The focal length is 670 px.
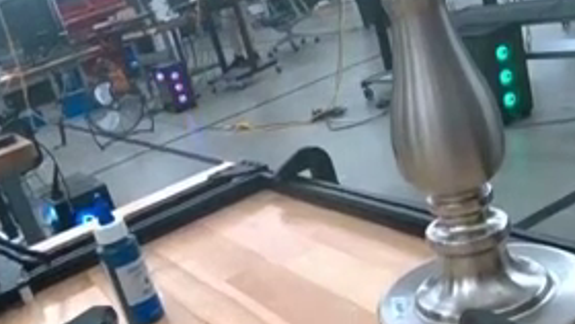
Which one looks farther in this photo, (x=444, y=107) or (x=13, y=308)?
(x=13, y=308)

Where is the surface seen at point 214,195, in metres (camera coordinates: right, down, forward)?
(-0.089, 0.042, 0.804)

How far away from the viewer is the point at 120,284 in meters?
0.555

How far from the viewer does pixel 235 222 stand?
2.485 feet

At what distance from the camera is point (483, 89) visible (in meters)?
0.380

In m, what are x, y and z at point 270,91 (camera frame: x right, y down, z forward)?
(-0.124, -0.450, 4.422)

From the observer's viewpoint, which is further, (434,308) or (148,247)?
(148,247)

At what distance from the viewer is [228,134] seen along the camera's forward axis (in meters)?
3.823

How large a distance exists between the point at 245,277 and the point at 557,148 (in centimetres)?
250.2

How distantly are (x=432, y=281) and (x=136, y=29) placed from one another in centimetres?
421.0

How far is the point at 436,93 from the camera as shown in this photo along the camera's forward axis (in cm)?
36.9

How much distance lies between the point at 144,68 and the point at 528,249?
4.201m

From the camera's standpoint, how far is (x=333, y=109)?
3737 millimetres

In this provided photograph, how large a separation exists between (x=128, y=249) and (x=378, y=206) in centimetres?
23.9

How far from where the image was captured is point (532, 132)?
3.110 meters

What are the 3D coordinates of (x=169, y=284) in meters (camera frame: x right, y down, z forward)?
(-0.117, 0.120, 0.641)

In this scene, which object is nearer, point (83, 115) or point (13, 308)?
point (13, 308)

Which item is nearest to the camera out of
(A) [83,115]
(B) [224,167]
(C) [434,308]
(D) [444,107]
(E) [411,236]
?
(D) [444,107]

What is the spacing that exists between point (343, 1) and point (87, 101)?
193.1 centimetres

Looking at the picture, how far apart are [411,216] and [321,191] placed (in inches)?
5.92

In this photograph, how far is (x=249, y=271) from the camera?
24.29 inches

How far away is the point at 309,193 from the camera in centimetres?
74.6

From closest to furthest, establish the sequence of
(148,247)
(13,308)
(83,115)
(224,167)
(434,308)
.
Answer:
(434,308), (13,308), (148,247), (224,167), (83,115)
